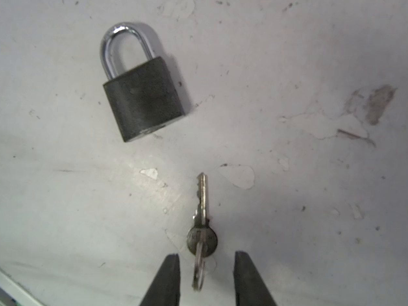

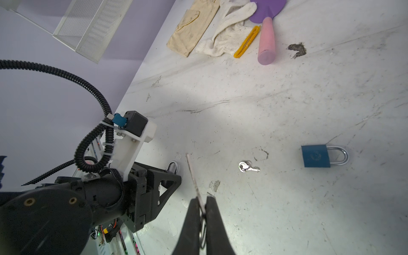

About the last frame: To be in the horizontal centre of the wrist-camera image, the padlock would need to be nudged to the left.
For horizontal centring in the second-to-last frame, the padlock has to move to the right.
